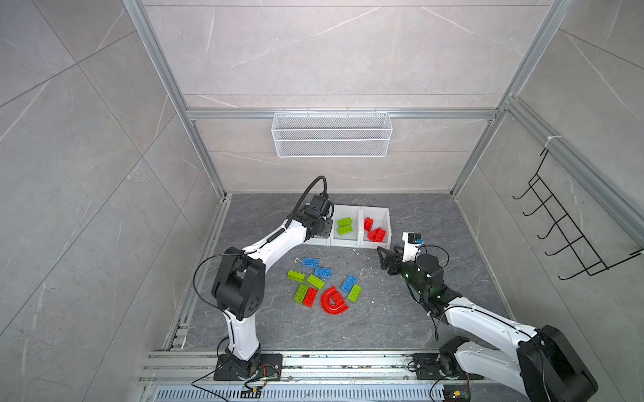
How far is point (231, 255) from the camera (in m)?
0.505
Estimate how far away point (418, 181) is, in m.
1.222
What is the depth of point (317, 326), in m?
0.832
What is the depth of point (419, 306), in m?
0.874
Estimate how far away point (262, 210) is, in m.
1.161
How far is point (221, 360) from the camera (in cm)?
75.7
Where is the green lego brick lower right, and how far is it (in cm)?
(346, 221), 110.1 cm
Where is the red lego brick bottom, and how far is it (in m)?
(379, 233), 1.021 m
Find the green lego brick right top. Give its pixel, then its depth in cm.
(344, 229), 107.8 cm
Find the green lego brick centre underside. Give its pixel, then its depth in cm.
(355, 291), 90.5 cm
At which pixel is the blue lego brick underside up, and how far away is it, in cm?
(346, 286), 90.4 cm
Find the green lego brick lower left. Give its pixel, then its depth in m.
(300, 295), 0.882 m
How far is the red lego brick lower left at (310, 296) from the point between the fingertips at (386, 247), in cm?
32.3
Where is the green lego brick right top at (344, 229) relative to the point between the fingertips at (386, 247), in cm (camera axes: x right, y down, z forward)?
-12.7, -4.4, 23.4
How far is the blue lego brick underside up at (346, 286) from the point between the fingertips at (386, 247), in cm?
21.2
